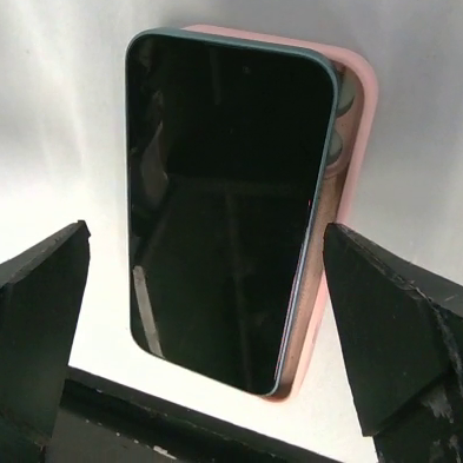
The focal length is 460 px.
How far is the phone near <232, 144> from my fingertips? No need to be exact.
3 centimetres
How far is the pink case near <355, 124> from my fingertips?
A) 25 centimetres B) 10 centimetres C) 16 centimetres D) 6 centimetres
D
